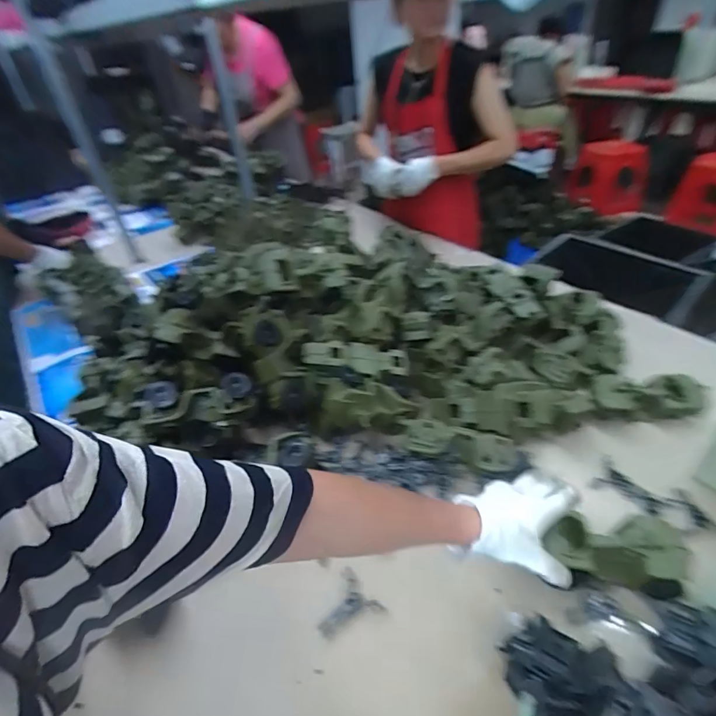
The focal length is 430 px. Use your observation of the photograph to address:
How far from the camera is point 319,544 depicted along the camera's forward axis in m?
0.362

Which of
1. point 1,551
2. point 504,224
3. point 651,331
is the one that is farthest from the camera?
point 504,224

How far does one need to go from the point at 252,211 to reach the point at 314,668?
4.484ft

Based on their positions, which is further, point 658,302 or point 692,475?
point 658,302

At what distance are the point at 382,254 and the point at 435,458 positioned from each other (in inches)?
19.17

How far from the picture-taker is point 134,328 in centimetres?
88.5

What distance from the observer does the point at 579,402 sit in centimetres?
73.4

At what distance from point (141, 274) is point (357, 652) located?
1.210 m

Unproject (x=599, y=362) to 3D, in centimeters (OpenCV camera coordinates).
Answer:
(44.6, 0.9, 80.2)

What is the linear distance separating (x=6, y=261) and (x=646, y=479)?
5.280ft

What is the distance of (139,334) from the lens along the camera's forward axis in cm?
88.6

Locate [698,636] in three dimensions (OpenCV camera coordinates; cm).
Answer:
(35.8, 29.4, 45.7)

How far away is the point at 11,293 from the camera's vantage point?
1241mm

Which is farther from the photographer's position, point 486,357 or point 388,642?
point 486,357

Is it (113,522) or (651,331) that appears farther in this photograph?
(651,331)

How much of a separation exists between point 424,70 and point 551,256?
0.670 m

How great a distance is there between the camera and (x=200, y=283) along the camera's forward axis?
797 millimetres

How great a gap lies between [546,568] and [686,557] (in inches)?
7.00

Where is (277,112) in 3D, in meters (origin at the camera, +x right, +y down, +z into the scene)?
(-0.390, -1.183, 2.093)

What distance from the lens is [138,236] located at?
153.3 centimetres

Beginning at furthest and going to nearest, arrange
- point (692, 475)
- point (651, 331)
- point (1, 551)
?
point (651, 331)
point (692, 475)
point (1, 551)

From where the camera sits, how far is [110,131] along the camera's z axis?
227.1 cm

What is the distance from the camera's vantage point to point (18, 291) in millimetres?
1251
